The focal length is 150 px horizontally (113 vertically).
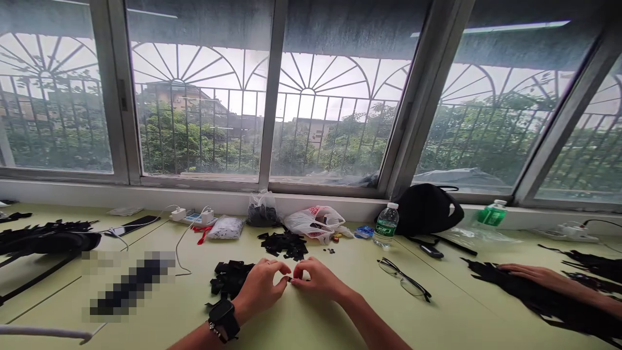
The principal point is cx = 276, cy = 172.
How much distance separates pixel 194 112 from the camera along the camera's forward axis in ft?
20.023

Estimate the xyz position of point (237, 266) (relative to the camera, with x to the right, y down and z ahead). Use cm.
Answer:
(-11.3, 36.1, 44.0)

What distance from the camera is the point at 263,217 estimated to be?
2.117 feet

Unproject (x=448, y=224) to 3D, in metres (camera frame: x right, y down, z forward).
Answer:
(0.773, 0.315, 0.683)

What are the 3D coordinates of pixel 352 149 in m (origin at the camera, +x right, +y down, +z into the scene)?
(1.049, -0.407, 2.106)

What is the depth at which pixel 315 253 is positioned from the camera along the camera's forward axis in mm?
537

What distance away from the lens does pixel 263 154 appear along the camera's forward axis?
2.501 ft

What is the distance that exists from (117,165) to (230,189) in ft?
2.061

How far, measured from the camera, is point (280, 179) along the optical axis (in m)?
1.161

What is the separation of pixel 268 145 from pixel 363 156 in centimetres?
156.2

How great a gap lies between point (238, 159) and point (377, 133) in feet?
17.910

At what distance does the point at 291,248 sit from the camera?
53.8 centimetres

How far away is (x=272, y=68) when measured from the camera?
646mm

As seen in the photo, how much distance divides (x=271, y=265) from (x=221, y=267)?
183 mm

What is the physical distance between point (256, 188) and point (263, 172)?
0.123 m

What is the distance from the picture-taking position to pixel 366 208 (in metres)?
0.809

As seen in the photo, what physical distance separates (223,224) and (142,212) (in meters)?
0.468

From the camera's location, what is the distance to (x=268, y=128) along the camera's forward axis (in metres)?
0.732
